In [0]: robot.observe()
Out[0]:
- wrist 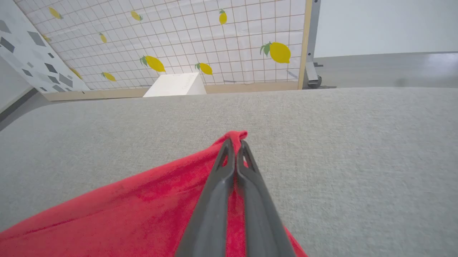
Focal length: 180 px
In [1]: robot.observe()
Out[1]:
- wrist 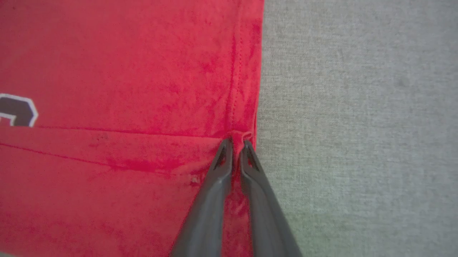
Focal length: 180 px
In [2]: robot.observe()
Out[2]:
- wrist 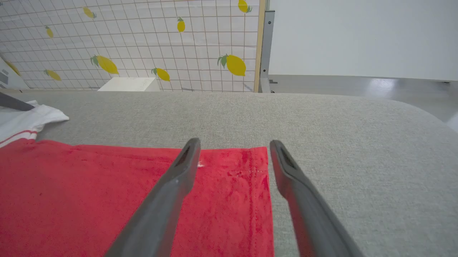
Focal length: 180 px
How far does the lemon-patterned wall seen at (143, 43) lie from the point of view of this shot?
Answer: 0.721 m
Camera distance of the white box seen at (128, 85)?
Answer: 0.787 m
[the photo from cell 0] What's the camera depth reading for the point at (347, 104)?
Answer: 0.251 m
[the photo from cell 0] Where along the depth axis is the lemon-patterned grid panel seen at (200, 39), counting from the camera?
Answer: 0.729 m
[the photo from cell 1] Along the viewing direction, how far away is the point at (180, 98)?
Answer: 0.107 m
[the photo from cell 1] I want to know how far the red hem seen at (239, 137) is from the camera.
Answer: 0.097 m
